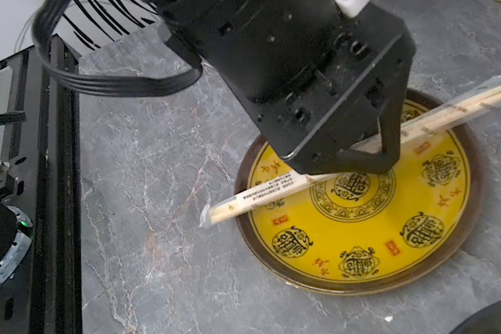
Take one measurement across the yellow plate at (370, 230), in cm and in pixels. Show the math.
True size ≈ 12.6 cm
Edges: (273, 270), (482, 183)
Size in pixels = √((482 − 273)² + (270 − 183)²) = 226 px
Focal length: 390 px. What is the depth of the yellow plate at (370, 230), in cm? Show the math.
Distance = focal length × true size ÷ size in pixels = 390 × 12.6 ÷ 226 = 21.7 cm
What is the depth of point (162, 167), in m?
0.31
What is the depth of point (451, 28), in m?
0.32
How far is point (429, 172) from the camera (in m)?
0.24
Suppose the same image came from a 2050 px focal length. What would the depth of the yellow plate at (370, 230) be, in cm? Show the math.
Distance = focal length × true size ÷ size in pixels = 2050 × 12.6 ÷ 226 = 114.3 cm
